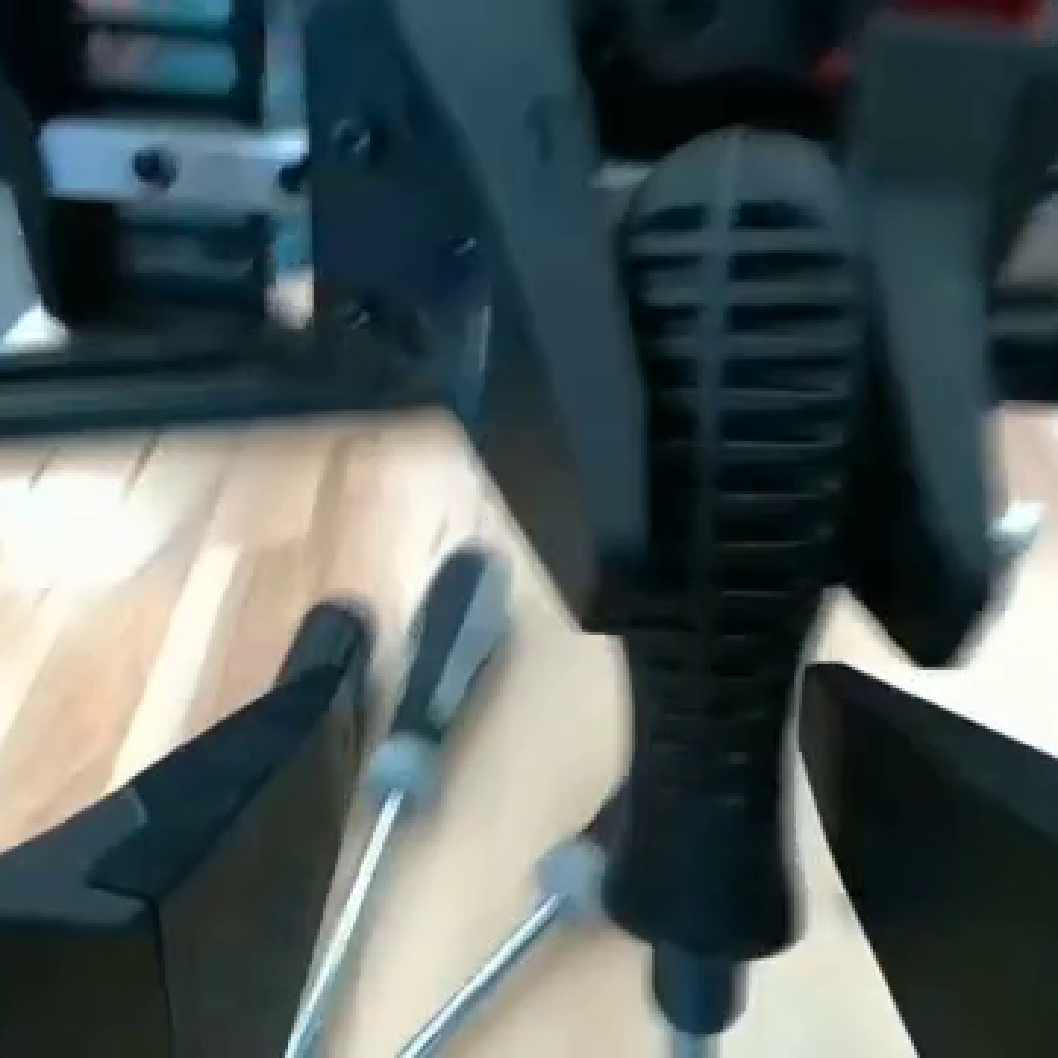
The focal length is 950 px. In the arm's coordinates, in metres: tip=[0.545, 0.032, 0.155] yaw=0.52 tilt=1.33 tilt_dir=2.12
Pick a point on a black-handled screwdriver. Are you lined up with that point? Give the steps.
Black-handled screwdriver: at (727, 442)
Spot straight below the gripper: (583, 693)
Error right in the picture ≈ 0.014 m
Error up in the picture ≈ -0.008 m (as if seen from straight overhead; perspective puts the point's pixel above the landing spot)
Picture right, in the arm's axes = (cos(yaw), sin(yaw)) = (cos(0.52), sin(0.52)) = (0.868, 0.497)
Picture up, in the arm's axes = (-sin(yaw), cos(yaw)) = (-0.497, 0.868)
Move = error right * picture right + error up * picture up = 0.014 * (0.868, 0.497) + (-0.008) * (-0.497, 0.868) = (0.016, 0.000) m
Target = tip + move = (0.545, 0.032) + (0.016, 0.000) = (0.561, 0.032) m
Length of the move = sqrt(0.016^2 + 0.000^2) = 0.016 m
Lined up (within 0.02 m)? 0.016 < 0.02, so yes
